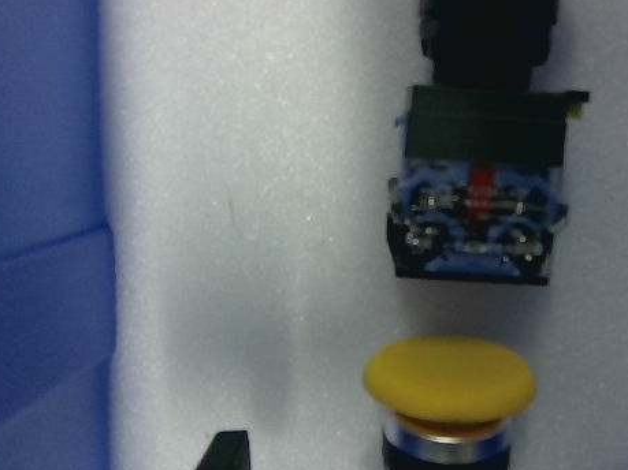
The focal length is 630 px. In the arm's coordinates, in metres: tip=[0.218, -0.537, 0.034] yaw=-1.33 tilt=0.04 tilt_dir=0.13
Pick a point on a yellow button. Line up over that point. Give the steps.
Yellow button: at (431, 377)
Where the gripper would land: (449, 442)
Error right in the picture ≈ -0.005 m
Error up in the picture ≈ 0.023 m
Picture right, in the arm's axes = (cos(yaw), sin(yaw)) = (cos(-1.33), sin(-1.33)) = (0.238, -0.971)
Picture up, in the arm's axes = (-sin(yaw), cos(yaw)) = (0.971, 0.238)
Move = error right × picture right + error up × picture up = -0.005 × (0.238, -0.971) + 0.023 × (0.971, 0.238) = (0.021, 0.010) m
Goal = tip + move = (0.218, -0.537) + (0.021, 0.010) = (0.239, -0.527) m
Distance to move = √(0.021² + 0.010²) = 0.023 m
Lined up to begin with (within 0.02 m)? 0.023 ≥ 0.02, so no
